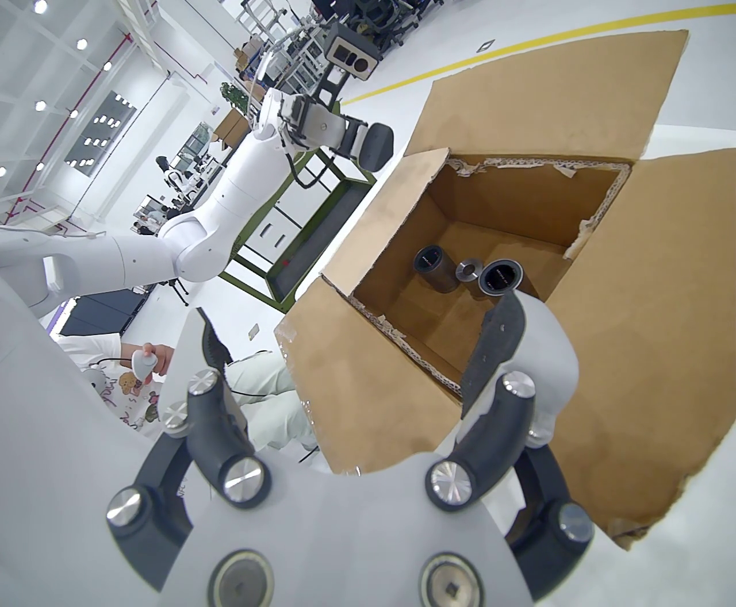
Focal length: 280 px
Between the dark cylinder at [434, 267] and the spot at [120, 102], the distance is 7441 mm.
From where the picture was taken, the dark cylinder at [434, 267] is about 396 mm away.
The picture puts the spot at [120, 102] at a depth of 4932 mm.
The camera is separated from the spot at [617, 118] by 200 mm.
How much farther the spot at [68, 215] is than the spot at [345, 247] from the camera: 4531 mm.
